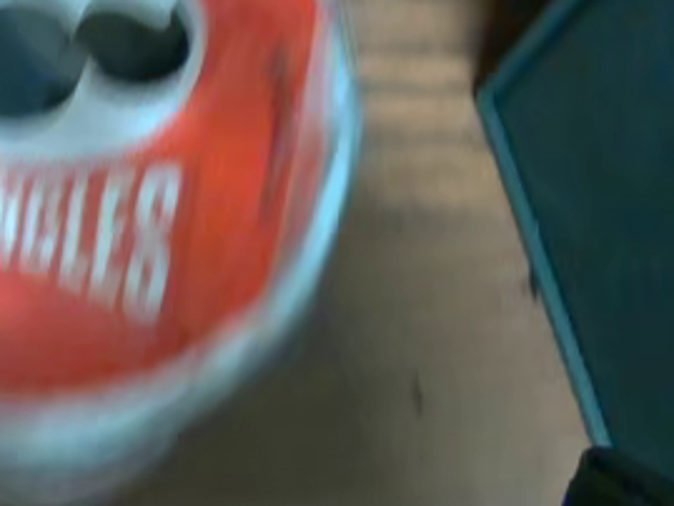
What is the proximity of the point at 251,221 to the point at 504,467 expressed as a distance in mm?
122

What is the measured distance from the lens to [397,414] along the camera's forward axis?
0.182 meters

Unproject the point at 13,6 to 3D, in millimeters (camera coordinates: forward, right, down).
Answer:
(80, -34, -26)

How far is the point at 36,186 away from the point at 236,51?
26 mm

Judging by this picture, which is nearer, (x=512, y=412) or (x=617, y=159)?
(x=617, y=159)

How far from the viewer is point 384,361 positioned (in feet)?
0.607

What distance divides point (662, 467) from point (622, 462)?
8.8cm

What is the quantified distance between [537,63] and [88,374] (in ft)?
0.466

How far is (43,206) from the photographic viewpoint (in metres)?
0.077

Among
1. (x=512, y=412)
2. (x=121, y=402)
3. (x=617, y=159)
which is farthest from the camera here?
(x=512, y=412)

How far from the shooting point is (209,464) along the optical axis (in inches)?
6.57

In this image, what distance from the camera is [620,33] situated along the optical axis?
0.535 feet

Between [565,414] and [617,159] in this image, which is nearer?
[617,159]

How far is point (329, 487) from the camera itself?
0.173 meters

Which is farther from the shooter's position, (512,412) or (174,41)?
(512,412)

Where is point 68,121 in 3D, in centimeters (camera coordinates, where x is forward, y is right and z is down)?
(8.0, -2.8, -1.3)

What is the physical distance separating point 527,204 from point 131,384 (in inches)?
5.60

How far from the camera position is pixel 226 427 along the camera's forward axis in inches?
6.70

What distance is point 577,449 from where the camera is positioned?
19.2 cm

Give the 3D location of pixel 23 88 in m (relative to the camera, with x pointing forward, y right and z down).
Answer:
(0.079, -0.032, -0.017)

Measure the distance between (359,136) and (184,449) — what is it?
85mm

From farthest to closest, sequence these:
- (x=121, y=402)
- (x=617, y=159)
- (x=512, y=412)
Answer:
(x=512, y=412), (x=617, y=159), (x=121, y=402)

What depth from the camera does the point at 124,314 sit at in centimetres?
7.7
